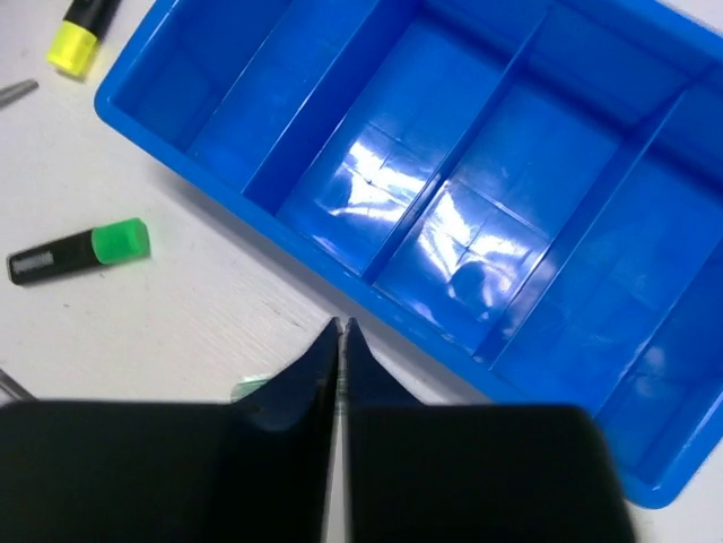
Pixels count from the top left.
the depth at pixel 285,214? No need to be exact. about 0.30 m
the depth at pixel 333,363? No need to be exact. about 0.10 m
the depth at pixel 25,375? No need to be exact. about 0.32 m
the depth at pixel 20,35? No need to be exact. about 0.34 m
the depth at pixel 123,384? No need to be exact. about 0.31 m
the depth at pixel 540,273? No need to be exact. about 0.27 m
